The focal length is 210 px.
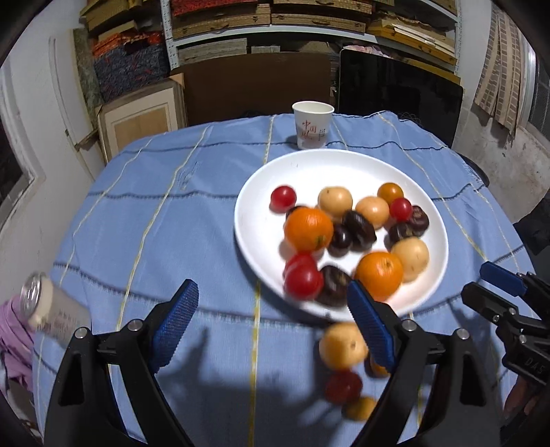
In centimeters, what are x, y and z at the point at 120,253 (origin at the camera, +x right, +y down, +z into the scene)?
(-20.4, 3.6, 23.1)

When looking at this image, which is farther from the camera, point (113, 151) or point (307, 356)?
point (113, 151)

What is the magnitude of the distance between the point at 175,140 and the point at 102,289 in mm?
380

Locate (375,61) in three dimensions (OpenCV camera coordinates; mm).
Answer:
(574, -914, 790)

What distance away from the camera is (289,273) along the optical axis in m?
0.15

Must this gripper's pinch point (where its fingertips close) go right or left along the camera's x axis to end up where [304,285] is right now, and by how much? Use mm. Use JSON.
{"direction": "right", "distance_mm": 24}

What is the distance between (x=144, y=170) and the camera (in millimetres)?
359

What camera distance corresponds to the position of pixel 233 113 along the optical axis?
106.7 centimetres

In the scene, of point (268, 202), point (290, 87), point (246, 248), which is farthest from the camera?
point (290, 87)

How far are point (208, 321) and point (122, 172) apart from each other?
377mm

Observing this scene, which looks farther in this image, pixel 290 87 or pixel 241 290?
pixel 290 87

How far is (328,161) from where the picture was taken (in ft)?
1.01

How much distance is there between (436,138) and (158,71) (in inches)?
56.08

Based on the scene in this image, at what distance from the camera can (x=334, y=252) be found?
21.9cm

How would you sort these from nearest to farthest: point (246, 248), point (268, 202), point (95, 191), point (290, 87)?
point (246, 248) → point (268, 202) → point (95, 191) → point (290, 87)

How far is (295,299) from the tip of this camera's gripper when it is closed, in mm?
37

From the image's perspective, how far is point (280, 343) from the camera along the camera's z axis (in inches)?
6.57

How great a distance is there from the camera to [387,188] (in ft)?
0.78

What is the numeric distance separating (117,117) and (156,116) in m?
0.30

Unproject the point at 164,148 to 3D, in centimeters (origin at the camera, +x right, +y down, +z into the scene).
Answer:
(-24.9, -18.2, 42.1)

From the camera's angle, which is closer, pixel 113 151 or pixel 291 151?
pixel 291 151

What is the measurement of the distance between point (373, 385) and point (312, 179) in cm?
27.0

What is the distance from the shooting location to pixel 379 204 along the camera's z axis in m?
0.22

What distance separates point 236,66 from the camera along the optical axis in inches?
35.13

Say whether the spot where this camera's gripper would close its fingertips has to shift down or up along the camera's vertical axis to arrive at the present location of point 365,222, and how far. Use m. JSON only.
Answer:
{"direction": "up", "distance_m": 0.038}

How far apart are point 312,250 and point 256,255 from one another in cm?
5.1

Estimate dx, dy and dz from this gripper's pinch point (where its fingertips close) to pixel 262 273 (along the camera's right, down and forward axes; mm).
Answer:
(-8, 4, 44)
